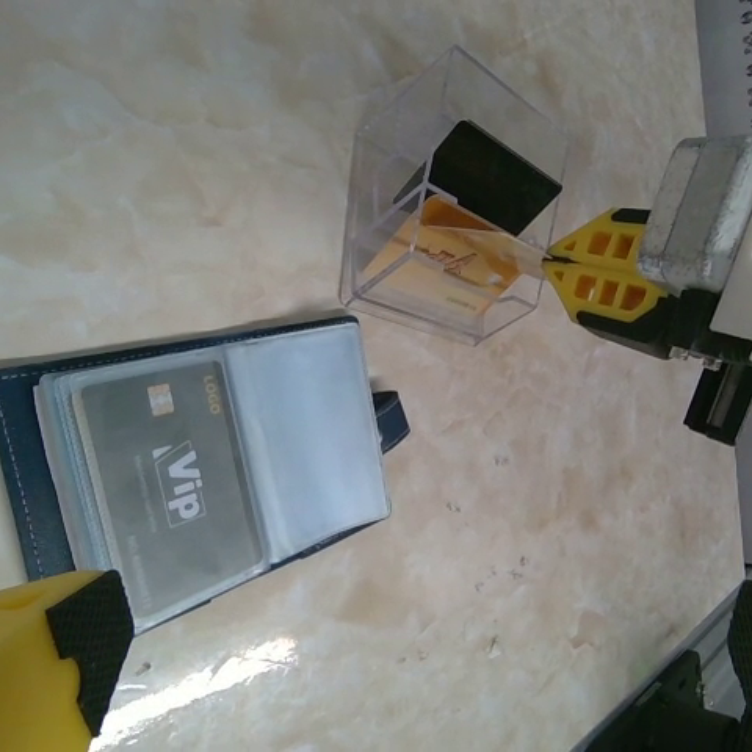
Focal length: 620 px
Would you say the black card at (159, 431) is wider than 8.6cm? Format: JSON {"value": false}
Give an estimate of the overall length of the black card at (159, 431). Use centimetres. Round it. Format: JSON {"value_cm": 8}
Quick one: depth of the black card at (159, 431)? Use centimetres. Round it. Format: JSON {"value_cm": 23}
